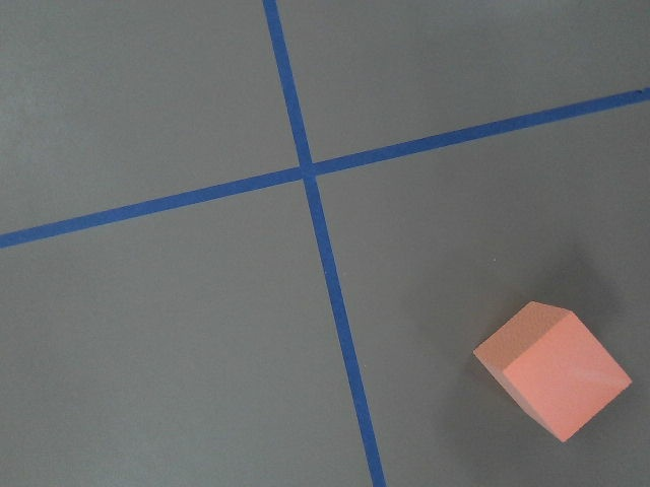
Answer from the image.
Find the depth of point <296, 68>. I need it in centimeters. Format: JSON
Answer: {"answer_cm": 36.5}
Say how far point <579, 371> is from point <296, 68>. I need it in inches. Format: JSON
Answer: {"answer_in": 11.6}
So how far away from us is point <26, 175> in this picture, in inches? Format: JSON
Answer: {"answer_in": 14.3}
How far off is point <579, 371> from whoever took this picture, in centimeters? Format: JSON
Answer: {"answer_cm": 30.7}
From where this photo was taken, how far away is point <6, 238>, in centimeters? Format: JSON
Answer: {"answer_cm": 36.3}
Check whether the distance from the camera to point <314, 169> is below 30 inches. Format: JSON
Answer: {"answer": true}
